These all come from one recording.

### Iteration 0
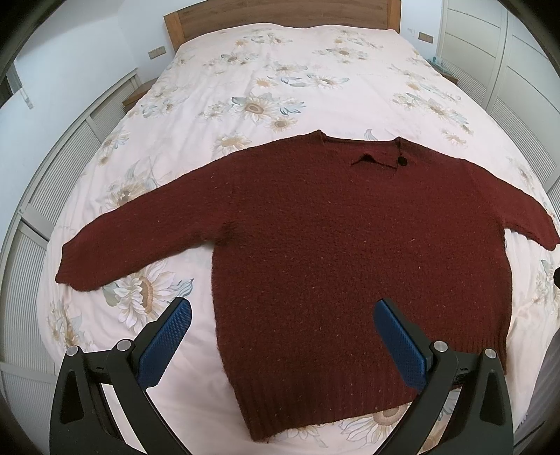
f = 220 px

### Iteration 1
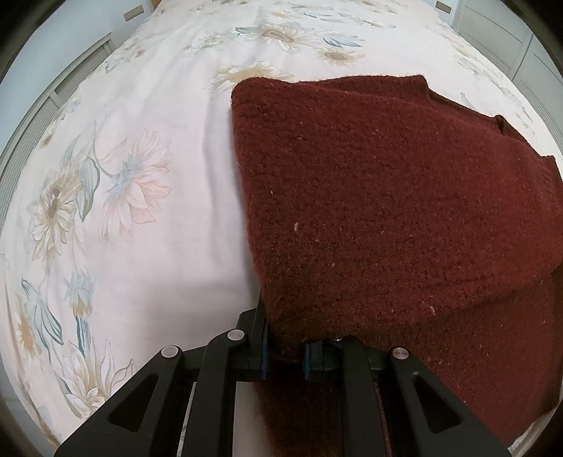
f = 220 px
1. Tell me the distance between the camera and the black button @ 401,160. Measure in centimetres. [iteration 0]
32.4
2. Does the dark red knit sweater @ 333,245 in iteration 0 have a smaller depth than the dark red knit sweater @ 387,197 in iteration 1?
No

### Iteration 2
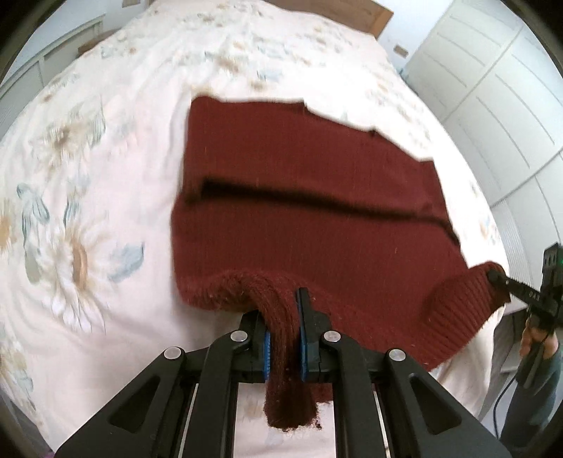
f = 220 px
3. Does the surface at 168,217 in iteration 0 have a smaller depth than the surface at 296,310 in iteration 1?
No
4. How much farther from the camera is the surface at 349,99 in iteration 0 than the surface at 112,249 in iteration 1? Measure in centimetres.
34.7

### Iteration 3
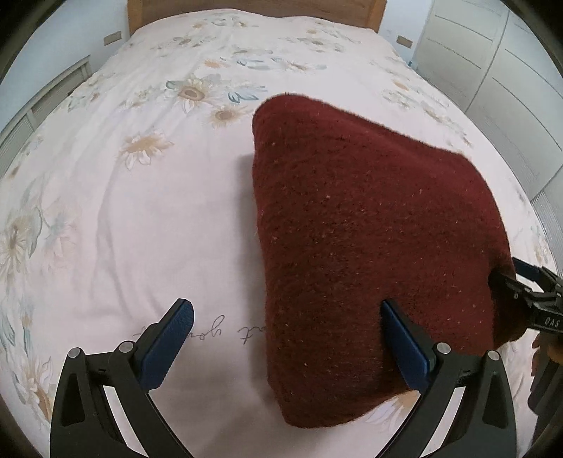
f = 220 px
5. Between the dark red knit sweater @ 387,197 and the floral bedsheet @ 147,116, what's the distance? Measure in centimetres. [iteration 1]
21.3
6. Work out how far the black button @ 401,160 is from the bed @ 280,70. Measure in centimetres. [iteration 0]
59.3
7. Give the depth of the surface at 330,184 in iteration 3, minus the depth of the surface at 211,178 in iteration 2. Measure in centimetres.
-10.2
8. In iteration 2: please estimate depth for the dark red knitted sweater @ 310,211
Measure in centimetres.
24.3
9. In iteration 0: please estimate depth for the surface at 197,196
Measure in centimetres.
31.9
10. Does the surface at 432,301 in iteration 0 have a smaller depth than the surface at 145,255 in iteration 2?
No
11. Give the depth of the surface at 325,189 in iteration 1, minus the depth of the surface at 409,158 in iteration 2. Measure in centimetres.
-28.5
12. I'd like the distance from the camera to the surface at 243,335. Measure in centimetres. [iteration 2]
7.7
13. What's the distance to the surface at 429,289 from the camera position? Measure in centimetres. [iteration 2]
23.8
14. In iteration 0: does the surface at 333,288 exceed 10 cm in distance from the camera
Yes
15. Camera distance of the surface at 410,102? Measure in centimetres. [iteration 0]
45.6
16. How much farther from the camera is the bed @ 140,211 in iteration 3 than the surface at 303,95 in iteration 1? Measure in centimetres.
3.5
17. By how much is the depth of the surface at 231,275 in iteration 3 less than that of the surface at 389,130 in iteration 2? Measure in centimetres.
32.2
